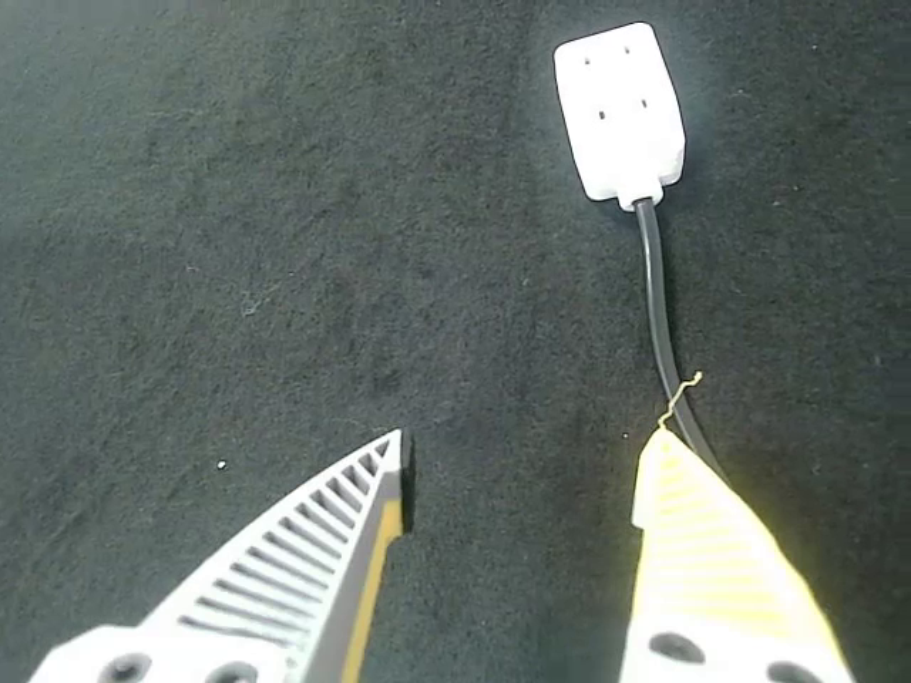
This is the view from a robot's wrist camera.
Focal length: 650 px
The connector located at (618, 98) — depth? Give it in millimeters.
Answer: 188mm
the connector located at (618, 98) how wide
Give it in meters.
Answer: 0.031m
